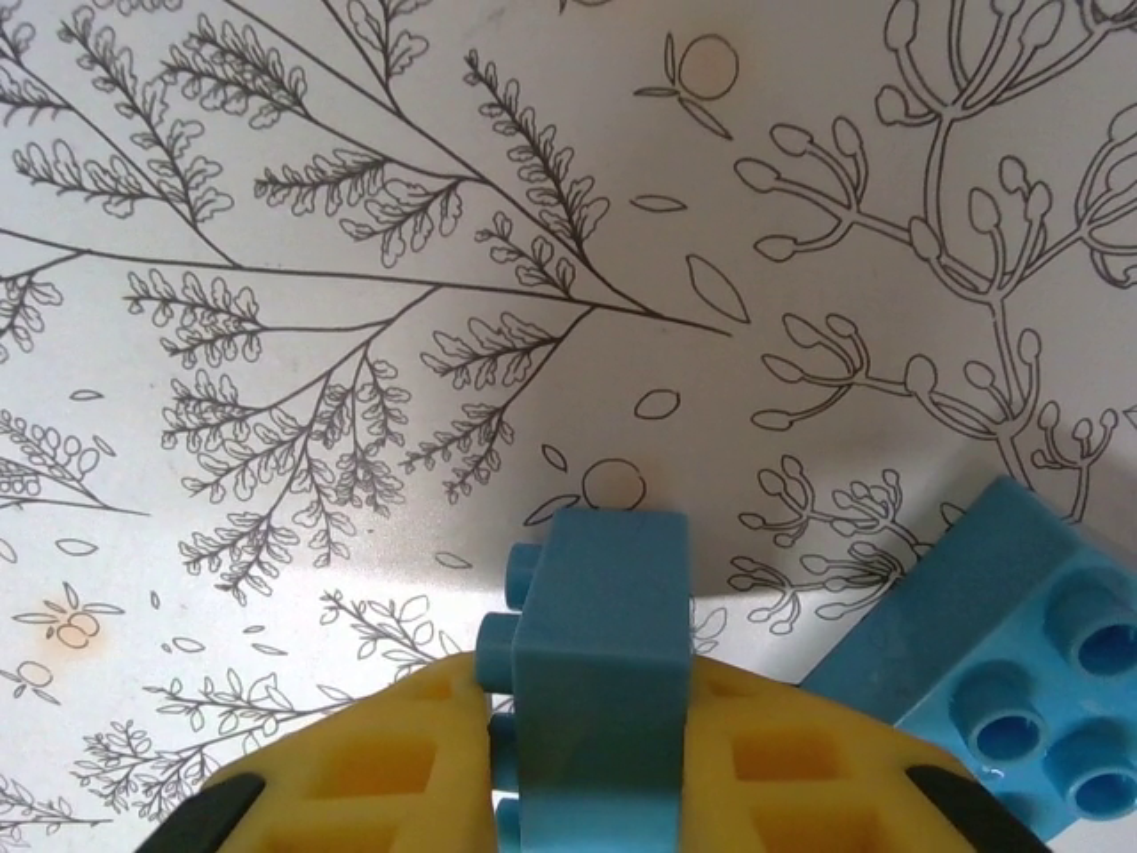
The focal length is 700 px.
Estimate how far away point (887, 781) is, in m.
0.06
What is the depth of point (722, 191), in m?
0.08
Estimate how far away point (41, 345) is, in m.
0.10
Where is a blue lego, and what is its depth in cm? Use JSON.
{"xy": [594, 656], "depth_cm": 7.6}
